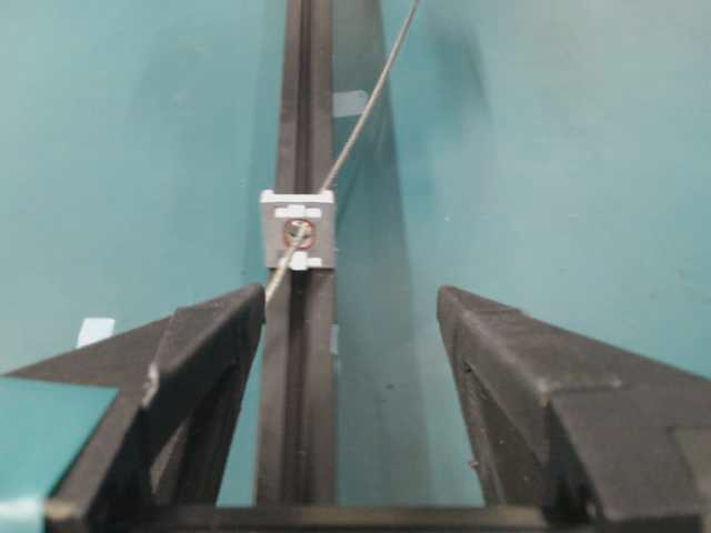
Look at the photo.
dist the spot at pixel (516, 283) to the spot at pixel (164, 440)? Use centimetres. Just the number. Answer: 18.4
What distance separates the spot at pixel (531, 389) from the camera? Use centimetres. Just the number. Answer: 9.6
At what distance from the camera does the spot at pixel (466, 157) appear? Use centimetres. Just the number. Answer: 30.4
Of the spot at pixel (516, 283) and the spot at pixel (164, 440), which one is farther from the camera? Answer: spot at pixel (516, 283)
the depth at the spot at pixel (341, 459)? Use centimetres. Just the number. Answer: 21.3
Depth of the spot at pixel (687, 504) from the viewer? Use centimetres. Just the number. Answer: 7.8
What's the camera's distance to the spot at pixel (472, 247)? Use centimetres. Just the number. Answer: 27.1
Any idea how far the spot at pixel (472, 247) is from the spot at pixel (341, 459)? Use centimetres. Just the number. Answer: 9.9
